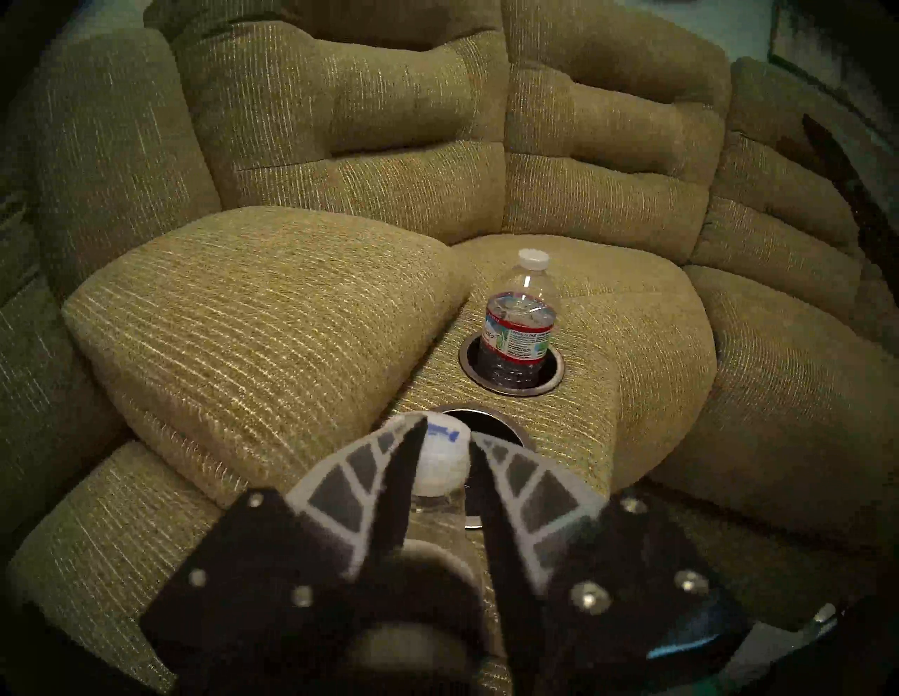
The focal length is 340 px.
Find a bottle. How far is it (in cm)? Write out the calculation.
Location: (522, 305)
Opposite edges: (486, 308), (553, 327)
Apparent size = sqrt((553 - 486)^2 + (327 - 308)^2) = 70 px
Real size ≈ 6.2 cm
Depth = focal length * real size / apparent size = 340 * 6.2 / 70 = 30.1 cm
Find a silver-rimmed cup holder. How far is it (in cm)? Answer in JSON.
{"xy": [550, 375], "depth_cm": 33.7}
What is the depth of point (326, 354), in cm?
22.3
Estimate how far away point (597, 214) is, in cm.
86.3
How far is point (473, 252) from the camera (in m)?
0.708
